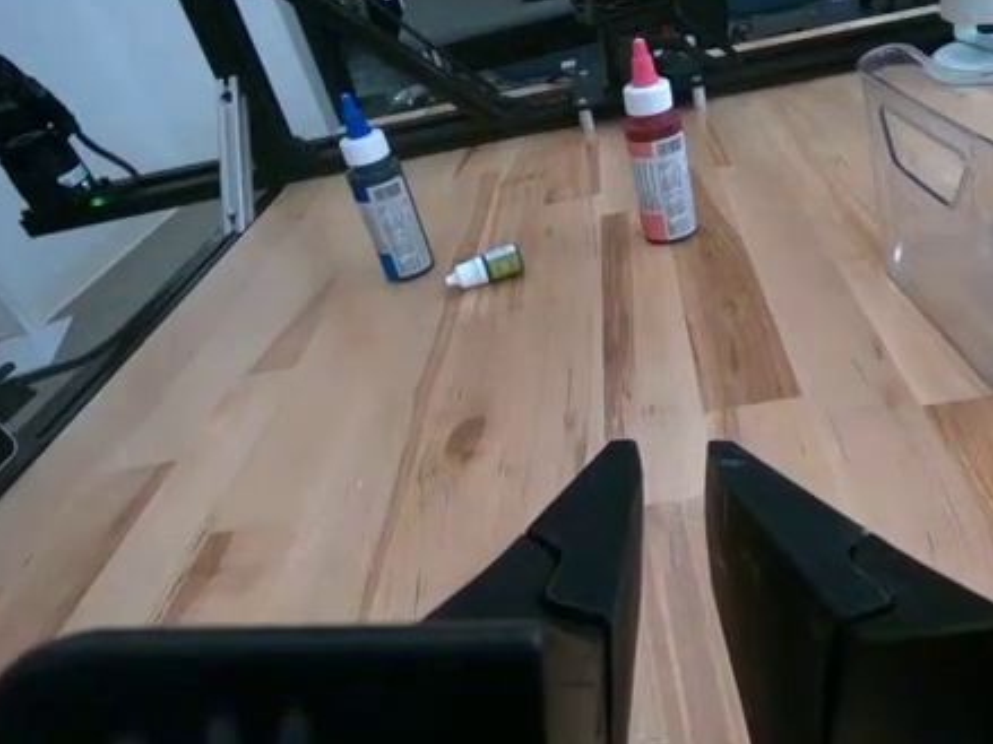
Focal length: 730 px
(1) In standard pixel coordinates, does the blue-capped bottle @ column 378, row 179 have a smaller x-coordinate than the small bottle @ column 654, row 123?
Solution: yes
(2) If you rotated the image a full 360 degrees, which side of the blue-capped bottle @ column 378, row 179 would the small bottle @ column 654, row 123 be on, right or left?
Solution: right
